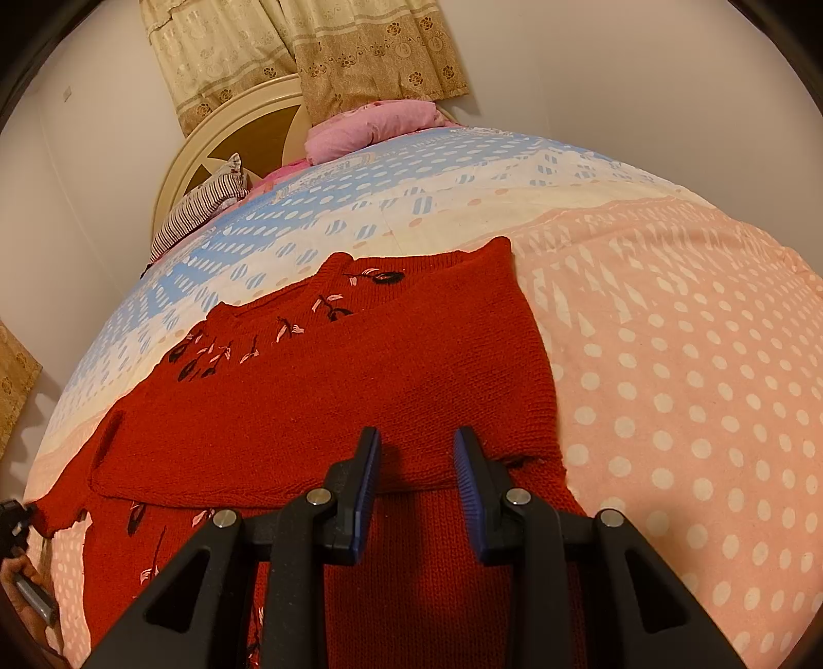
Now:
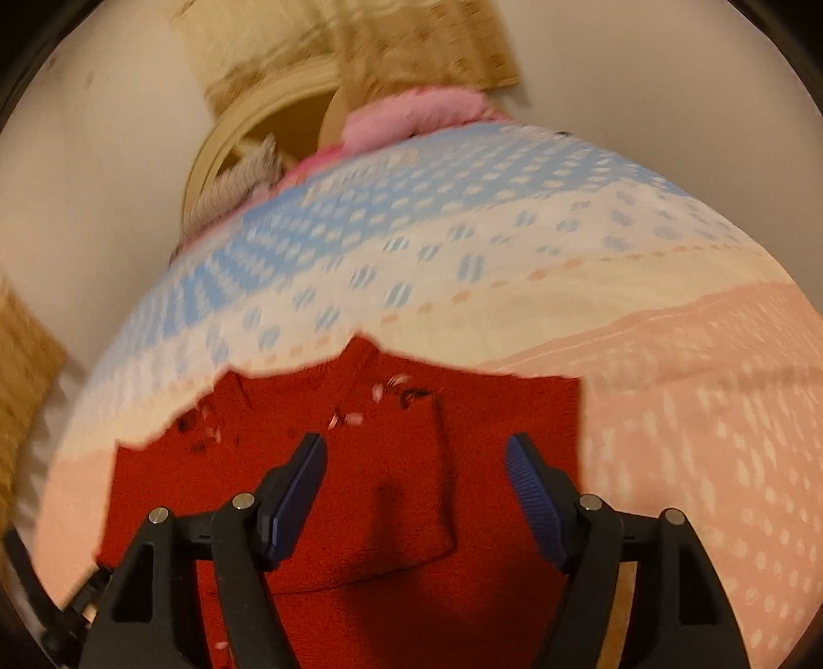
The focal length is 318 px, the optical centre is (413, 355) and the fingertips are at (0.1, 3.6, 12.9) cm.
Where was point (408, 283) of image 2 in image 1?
[373, 224]
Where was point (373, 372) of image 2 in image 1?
[349, 271]
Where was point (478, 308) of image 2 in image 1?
[429, 226]
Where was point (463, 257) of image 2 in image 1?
[415, 200]
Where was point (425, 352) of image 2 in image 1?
[389, 254]
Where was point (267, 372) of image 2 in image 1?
[255, 299]
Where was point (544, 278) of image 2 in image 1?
[481, 203]
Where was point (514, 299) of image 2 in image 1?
[457, 217]
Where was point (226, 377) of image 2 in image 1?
[218, 309]
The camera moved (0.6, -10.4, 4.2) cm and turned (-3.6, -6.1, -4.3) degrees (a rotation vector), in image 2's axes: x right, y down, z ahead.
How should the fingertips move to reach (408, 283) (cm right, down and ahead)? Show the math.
Same point in image 1: (373, 224)
Lens distortion: too large to triangulate
Depth by eye ≈ 27.9 cm
Right of the camera = (x - centre x) · depth / focal length = (408 - 413) · 27.9 / 318 = -0.4 cm
Down from the camera = (y - centre y) · depth / focal length = (283 - 355) · 27.9 / 318 = -6.3 cm
Offset = (right, down, depth) - fingertips = (-0.4, -6.3, 27.9) - (0.1, 3.6, 12.9) = (-0.5, -9.9, 15.0) cm
Would the fingertips close on that exact spot? no
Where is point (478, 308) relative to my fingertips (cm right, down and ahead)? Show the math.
Same point in image 1: (429, 226)
Lens distortion: too large to triangulate
Depth by eye ≈ 23.0 cm
Right of the camera = (x - centre x) · depth / focal length = (478 - 413) · 23.0 / 318 = 4.7 cm
Down from the camera = (y - centre y) · depth / focal length = (308 - 355) · 23.0 / 318 = -3.4 cm
Offset = (right, down, depth) - fingertips = (4.7, -3.4, 23.0) - (0.1, 3.6, 12.9) = (4.6, -7.0, 10.1) cm
Would the fingertips close on that exact spot? no
